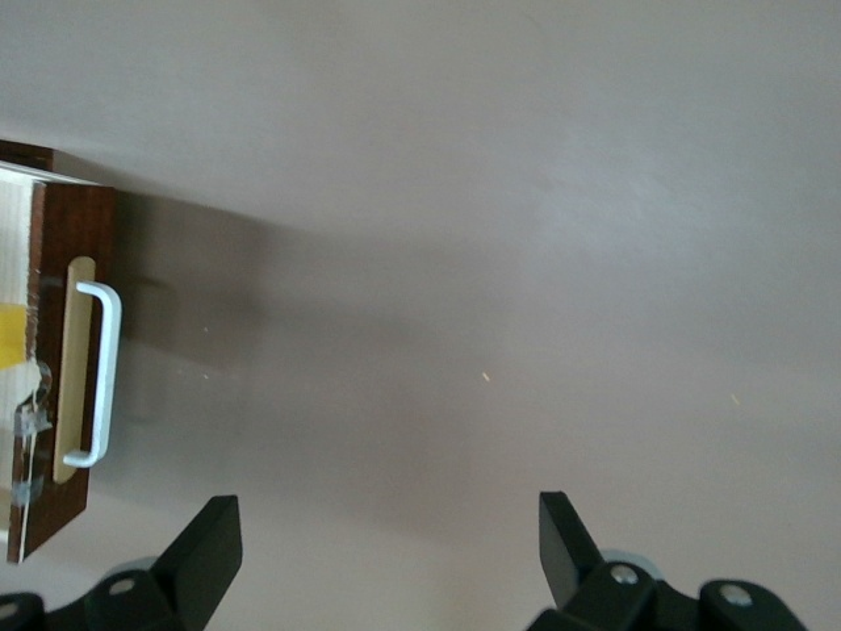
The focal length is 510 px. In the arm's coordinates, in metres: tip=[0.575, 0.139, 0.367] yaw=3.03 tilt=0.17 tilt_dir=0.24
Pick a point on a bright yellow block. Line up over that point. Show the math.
Bright yellow block: pixel (13, 314)
Spot straight below the gripper: (466, 313)
Offset right in the picture ~ -0.377 m
Offset up in the picture ~ 0.020 m
Picture right, in the arm's axes = (cos(yaw), sin(yaw)) = (cos(3.03), sin(3.03)) = (-0.994, 0.111)
Picture up, in the arm's axes = (-sin(yaw), cos(yaw)) = (-0.111, -0.994)
Move = offset right * picture right + offset up * picture up = -0.377 * (-0.994, 0.111) + 0.020 * (-0.111, -0.994) = (0.373, -0.062) m
Target = tip + move = (0.575, 0.139) + (0.373, -0.062) = (0.948, 0.077) m
Length of the move = sqrt(0.373**2 + (-0.062)**2) = 0.378 m
Lined up before moving (within 0.02 m)? 0.378 >= 0.02, so no
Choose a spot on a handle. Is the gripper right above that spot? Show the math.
Handle: pixel (76, 459)
Spot straight below the gripper: (466, 313)
Offset right in the picture ~ -0.333 m
Offset up in the picture ~ -0.109 m
Picture right, in the arm's axes = (cos(yaw), sin(yaw)) = (cos(3.03), sin(3.03)) = (-0.994, 0.111)
Picture up, in the arm's axes = (-sin(yaw), cos(yaw)) = (-0.111, -0.994)
Move = offset right * picture right + offset up * picture up = -0.333 * (-0.994, 0.111) + (-0.109) * (-0.111, -0.994) = (0.343, 0.071) m
Target = tip + move = (0.575, 0.139) + (0.343, 0.071) = (0.918, 0.210) m
Length of the move = sqrt(0.343**2 + 0.071**2) = 0.350 m
Lined up (within 0.02 m)? 0.350 >= 0.02, so no
